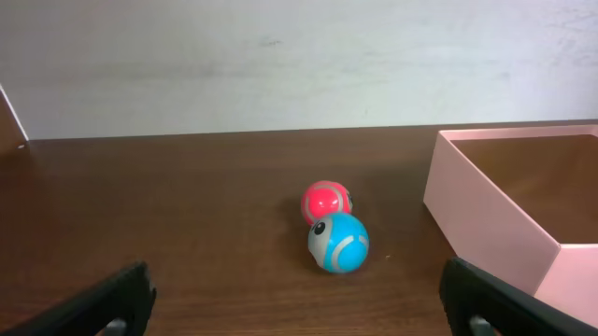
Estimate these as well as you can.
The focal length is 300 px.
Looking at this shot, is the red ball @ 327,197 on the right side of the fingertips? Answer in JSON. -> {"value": true}
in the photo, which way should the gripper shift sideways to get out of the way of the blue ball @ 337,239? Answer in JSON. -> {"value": "left"}
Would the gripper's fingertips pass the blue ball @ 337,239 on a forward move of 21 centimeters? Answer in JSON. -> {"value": true}
